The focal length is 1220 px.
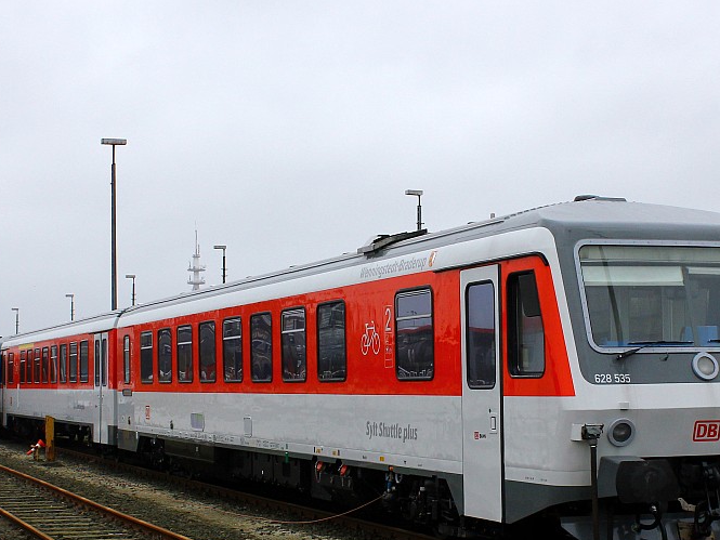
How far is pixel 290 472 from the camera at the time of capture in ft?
51.1

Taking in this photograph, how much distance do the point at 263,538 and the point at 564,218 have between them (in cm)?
584

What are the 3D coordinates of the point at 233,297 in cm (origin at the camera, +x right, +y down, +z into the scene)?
(-175, 38, 1699)

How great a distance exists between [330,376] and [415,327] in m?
2.20

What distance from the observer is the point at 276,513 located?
1588cm

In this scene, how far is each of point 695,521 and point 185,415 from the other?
10.9 meters

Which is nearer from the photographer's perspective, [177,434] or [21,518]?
[21,518]

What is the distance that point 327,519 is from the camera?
47.9 feet

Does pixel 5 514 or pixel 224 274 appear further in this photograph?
pixel 224 274

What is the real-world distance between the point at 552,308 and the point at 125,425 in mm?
14541

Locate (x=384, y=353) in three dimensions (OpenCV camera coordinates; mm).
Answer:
(251, 838, 12289)

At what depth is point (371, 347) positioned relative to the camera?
41.3 feet

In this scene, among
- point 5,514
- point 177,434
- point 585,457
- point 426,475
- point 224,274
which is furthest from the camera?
point 224,274

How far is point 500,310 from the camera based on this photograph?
1021 cm

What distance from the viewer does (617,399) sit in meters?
9.25

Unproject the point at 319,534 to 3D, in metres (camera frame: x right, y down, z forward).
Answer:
(-0.45, 2.99, 13.78)

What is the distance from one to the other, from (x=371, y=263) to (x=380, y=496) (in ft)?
8.45

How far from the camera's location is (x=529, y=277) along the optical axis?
389 inches

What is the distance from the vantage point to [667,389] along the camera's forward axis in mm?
9370

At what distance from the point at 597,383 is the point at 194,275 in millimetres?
49200

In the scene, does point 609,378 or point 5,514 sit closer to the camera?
point 609,378

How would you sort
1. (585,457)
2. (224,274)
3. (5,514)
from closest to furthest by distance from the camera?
(585,457) → (5,514) → (224,274)

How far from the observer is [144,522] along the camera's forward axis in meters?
14.5
